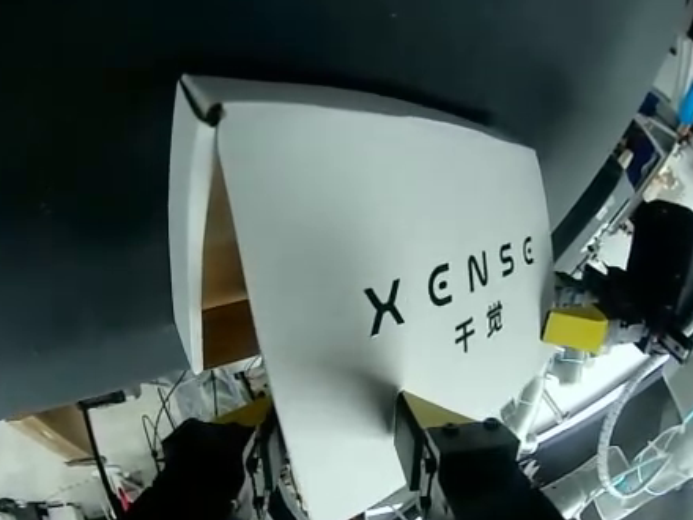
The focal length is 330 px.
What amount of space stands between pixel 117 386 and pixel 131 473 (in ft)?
12.447

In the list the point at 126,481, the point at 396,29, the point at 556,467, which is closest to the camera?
the point at 396,29

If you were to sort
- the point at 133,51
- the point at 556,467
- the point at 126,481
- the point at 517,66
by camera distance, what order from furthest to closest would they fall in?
the point at 556,467, the point at 126,481, the point at 517,66, the point at 133,51

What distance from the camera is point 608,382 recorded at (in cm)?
327.6

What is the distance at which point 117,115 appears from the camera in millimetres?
85

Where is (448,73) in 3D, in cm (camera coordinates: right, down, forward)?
(5.4, -10.1, 15.2)

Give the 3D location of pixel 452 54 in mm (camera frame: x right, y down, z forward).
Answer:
(55, -108, 143)

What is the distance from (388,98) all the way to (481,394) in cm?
15.9

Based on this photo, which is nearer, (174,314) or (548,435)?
(174,314)

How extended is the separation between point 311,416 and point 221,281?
0.105m

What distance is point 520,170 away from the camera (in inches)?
7.26

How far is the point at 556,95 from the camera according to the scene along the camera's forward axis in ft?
0.718

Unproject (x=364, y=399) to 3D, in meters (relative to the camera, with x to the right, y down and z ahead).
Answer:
(0.006, 0.048, 0.107)

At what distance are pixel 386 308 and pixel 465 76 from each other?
14.1 centimetres

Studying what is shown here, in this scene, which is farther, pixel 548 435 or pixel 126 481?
pixel 548 435

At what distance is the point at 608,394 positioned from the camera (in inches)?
126.64

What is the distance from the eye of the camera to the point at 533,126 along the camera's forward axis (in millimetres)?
239

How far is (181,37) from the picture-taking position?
3.12 inches

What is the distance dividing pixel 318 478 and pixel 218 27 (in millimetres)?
157

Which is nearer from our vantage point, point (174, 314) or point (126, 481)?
point (174, 314)

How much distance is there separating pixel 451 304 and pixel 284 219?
82mm

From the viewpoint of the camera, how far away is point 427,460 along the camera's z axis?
7.3cm

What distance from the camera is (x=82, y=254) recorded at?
0.110 metres
